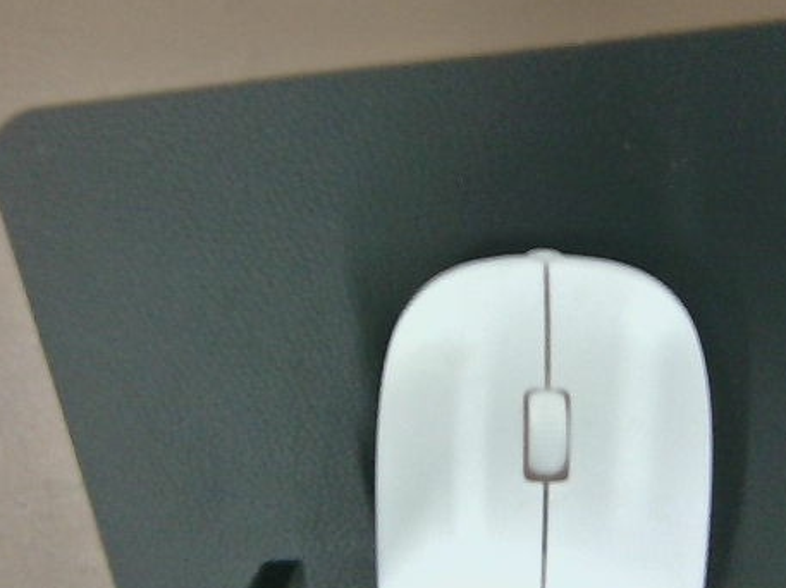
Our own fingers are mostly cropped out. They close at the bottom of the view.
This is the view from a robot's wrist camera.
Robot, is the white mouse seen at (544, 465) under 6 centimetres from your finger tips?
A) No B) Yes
B
